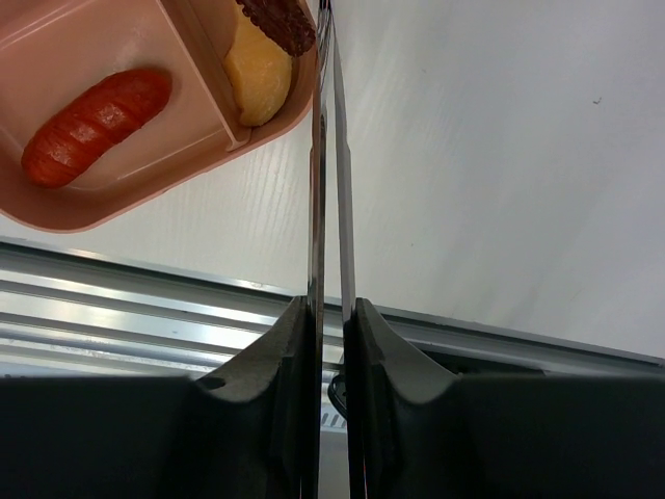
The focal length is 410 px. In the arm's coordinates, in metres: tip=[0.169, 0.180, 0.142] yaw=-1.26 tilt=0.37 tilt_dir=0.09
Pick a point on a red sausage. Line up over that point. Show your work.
Red sausage: pixel (111, 109)
Going straight down, the gripper lands at: (316, 185)
Offset right in the image ≈ -0.101 m
Offset up in the image ≈ 0.056 m
Image right, in the arm's axes = (cos(yaw), sin(yaw)) = (cos(-1.26), sin(-1.26)) = (0.306, -0.952)
Image up, in the arm's axes = (-sin(yaw), cos(yaw)) = (0.952, 0.306)
Move = offset right · image right + offset up · image up = -0.101 · (0.306, -0.952) + 0.056 · (0.952, 0.306) = (0.022, 0.113) m
Target = tip + move = (0.169, 0.180) + (0.022, 0.113) = (0.191, 0.293) m
Length of the move = √(0.022² + 0.113²) = 0.115 m
Lined up already (within 0.02 m)? 0.115 ≥ 0.02, so no
